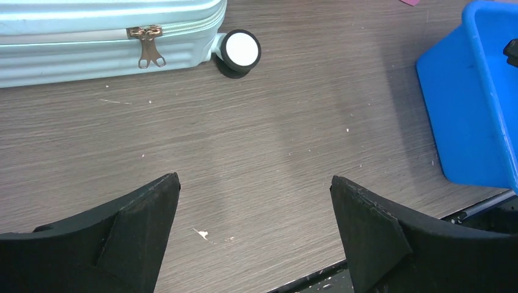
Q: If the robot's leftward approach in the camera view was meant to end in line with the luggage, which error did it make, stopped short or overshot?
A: stopped short
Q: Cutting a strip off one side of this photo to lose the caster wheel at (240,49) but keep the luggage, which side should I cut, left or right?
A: right
